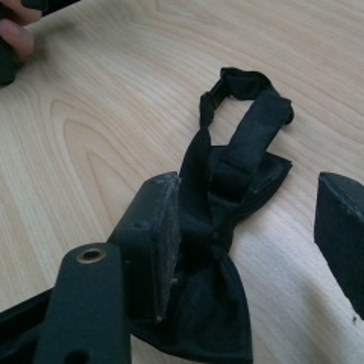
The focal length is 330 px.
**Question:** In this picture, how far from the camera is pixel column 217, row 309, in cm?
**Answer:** Pixel column 217, row 309 lies at roughly 11.6 cm from the camera.

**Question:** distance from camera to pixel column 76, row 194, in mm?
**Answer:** Pixel column 76, row 194 sits 179 mm from the camera.

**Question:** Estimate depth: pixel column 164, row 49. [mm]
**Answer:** In this image, the depth of pixel column 164, row 49 is roughly 249 mm.

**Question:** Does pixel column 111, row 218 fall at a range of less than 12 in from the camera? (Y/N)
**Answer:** Y.

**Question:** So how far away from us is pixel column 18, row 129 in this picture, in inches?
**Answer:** Measured from the camera, pixel column 18, row 129 is 8.9 in away.

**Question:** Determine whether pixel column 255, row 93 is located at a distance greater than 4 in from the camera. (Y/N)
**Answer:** Y.

